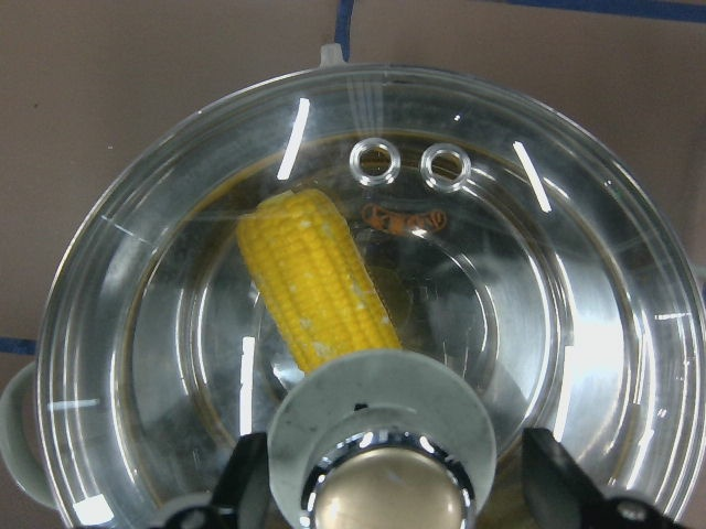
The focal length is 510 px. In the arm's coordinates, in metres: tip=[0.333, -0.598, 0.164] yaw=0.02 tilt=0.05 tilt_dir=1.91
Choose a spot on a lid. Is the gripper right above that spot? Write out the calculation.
Lid: pixel (523, 265)
Spot straight below the gripper: (393, 449)
Offset right in the picture ≈ 0.072 m
Offset up in the picture ≈ 0.049 m
Picture right, in the arm's axes = (cos(yaw), sin(yaw)) = (cos(0.02), sin(0.02)) = (1.000, 0.020)
Picture up, in the arm's axes = (-sin(yaw), cos(yaw)) = (-0.020, 1.000)
Move = offset right * picture right + offset up * picture up = 0.072 * (1.000, 0.020) + 0.049 * (-0.020, 1.000) = (0.071, 0.050) m
New position = tip + move = (0.333, -0.598) + (0.071, 0.050) = (0.404, -0.548) m
Length of the move = sqrt(0.071^2 + 0.050^2) = 0.087 m
Lined up (within 0.02 m)? 0.087 >= 0.02, so no
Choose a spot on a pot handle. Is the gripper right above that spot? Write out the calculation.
Pot handle: pixel (23, 465)
Spot straight below the gripper: (393, 449)
Offset right in the picture ≈ -0.146 m
Offset up in the picture ≈ -0.023 m
Picture right, in the arm's axes = (cos(yaw), sin(yaw)) = (cos(0.02), sin(0.02)) = (1.000, 0.020)
Picture up, in the arm's axes = (-sin(yaw), cos(yaw)) = (-0.020, 1.000)
Move = offset right * picture right + offset up * picture up = -0.146 * (1.000, 0.020) + (-0.023) * (-0.020, 1.000) = (-0.146, -0.026) m
New position = tip + move = (0.333, -0.598) + (-0.146, -0.026) = (0.187, -0.624) m
Length of the move = sqrt((-0.146)^2 + (-0.026)^2) = 0.148 m
Lined up (within 0.02 m)? 0.148 >= 0.02, so no
